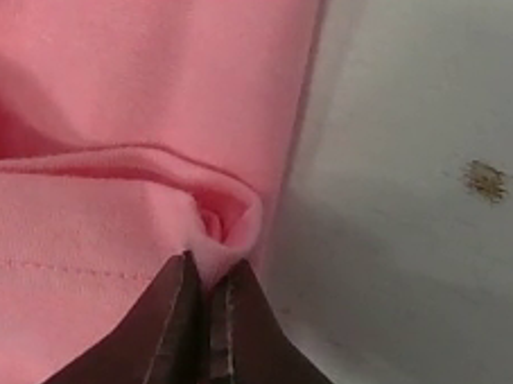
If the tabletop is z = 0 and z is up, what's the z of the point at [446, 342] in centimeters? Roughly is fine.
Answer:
0cm
